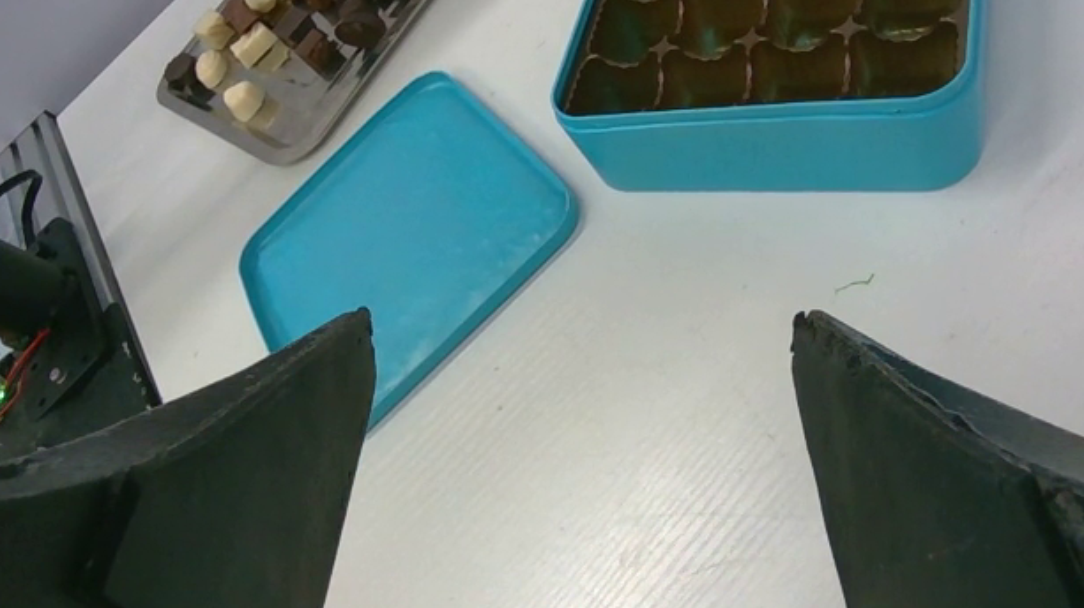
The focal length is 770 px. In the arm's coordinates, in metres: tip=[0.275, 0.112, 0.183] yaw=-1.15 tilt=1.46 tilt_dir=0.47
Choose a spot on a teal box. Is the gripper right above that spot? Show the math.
Teal box: at (771, 68)
Where the gripper would land: (777, 514)
Offset right in the picture: about 0.030 m
Offset up in the picture: about 0.176 m
Picture right, in the arm's axes = (cos(yaw), sin(yaw)) = (cos(-1.15), sin(-1.15)) = (0.408, -0.913)
Picture up, in the arm's axes = (-sin(yaw), cos(yaw)) = (0.913, 0.408)
Move = offset right * picture right + offset up * picture up = 0.030 * (0.408, -0.913) + 0.176 * (0.913, 0.408) = (0.173, 0.044) m
Target = tip + move = (0.275, 0.112) + (0.173, 0.044) = (0.448, 0.156) m
Length of the move = sqrt(0.173^2 + 0.044^2) = 0.179 m
Lined up (within 0.02 m)? 0.179 >= 0.02, so no
